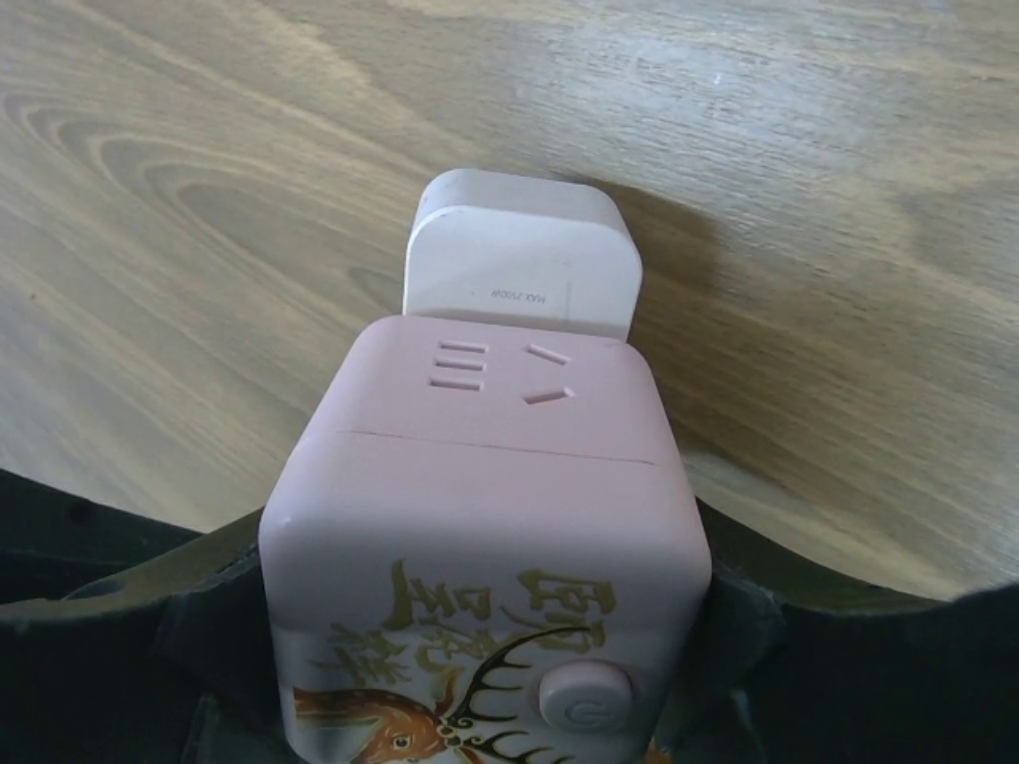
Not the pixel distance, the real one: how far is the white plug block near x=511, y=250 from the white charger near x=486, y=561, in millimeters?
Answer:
60 mm
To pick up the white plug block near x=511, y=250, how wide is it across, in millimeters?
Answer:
42 mm
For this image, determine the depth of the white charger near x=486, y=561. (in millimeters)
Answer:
73 mm
